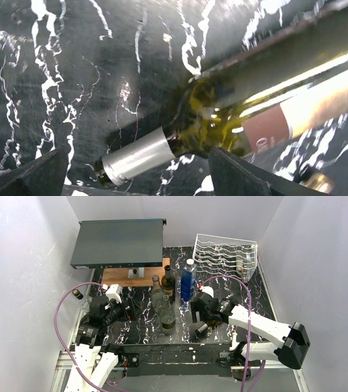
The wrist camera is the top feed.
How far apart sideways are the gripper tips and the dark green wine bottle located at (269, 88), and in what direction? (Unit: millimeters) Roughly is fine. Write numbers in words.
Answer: Ninety-one millimetres right.
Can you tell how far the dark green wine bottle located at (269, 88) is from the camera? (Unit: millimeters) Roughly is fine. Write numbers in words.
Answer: One hundred seventy-eight millimetres.
